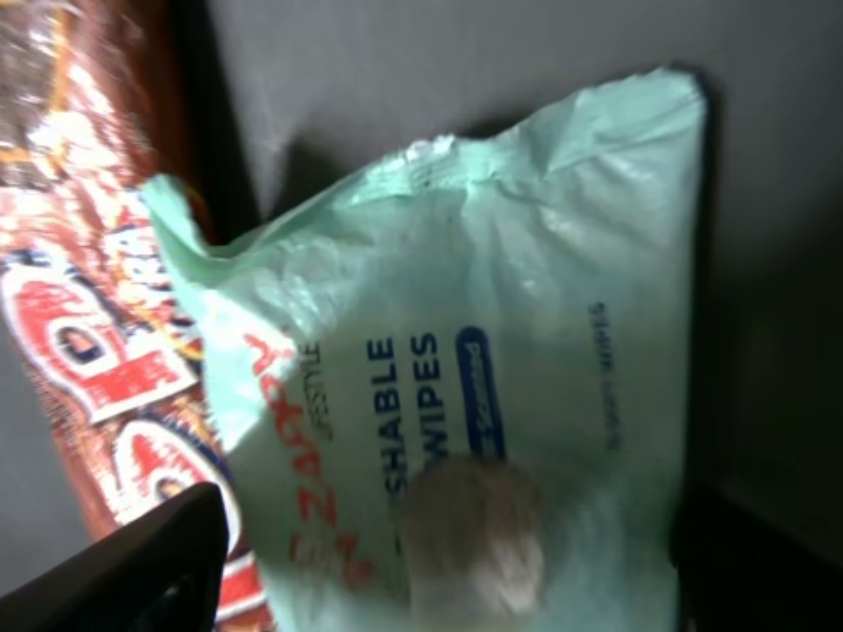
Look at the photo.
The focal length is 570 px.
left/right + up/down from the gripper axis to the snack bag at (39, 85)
Left: 6.0 centimeters and up: 6.6 centimeters

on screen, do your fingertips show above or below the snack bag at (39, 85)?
Below

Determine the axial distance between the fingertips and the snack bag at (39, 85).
2.0 centimeters

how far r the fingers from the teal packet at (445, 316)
3.6 centimeters

